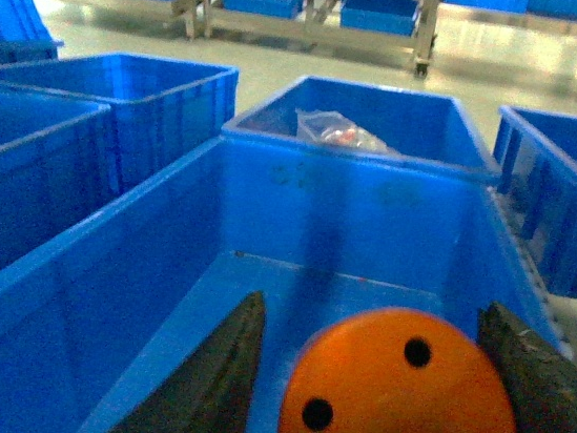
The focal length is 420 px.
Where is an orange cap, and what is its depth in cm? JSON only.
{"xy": [395, 375], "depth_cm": 7.5}
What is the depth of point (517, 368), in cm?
7.7
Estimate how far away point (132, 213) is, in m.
0.348
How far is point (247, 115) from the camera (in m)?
0.599
